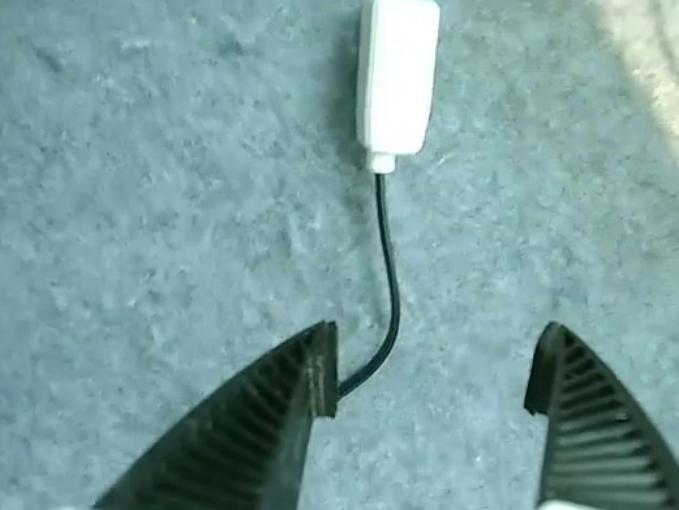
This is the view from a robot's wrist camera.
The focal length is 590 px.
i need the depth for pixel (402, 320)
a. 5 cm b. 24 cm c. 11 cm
b
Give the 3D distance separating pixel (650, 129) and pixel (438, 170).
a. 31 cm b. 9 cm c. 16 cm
b
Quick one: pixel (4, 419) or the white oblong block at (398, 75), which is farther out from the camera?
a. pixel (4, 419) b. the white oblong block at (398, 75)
a
